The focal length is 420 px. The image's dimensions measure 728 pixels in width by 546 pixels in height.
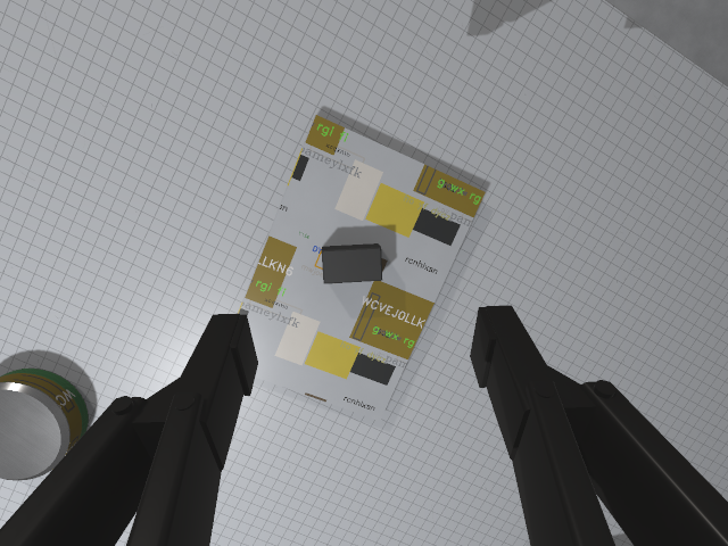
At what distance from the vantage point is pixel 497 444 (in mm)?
404

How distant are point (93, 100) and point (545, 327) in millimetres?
418

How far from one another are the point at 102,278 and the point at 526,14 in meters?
0.40

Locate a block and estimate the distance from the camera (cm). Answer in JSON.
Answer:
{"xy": [352, 263], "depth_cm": 32.4}

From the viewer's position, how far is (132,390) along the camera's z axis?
37.0cm

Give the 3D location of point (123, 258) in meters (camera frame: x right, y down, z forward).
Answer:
(-0.196, -0.011, 0.349)

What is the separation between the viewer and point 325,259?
1.057ft

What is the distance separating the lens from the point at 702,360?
1.320ft

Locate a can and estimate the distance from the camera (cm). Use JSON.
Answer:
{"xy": [21, 423], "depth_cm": 33.3}

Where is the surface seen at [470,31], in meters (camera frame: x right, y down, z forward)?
(0.084, -0.191, 0.334)

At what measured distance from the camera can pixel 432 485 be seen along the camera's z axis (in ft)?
1.34

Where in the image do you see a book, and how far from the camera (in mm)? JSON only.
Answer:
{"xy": [353, 321], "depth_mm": 359}

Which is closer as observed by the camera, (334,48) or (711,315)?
(334,48)

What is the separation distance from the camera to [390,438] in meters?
0.40

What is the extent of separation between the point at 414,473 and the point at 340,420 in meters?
0.09

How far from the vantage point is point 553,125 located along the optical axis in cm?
35.2

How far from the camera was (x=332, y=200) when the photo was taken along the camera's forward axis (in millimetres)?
339

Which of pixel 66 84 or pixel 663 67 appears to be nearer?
pixel 66 84

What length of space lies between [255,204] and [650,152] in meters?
0.34
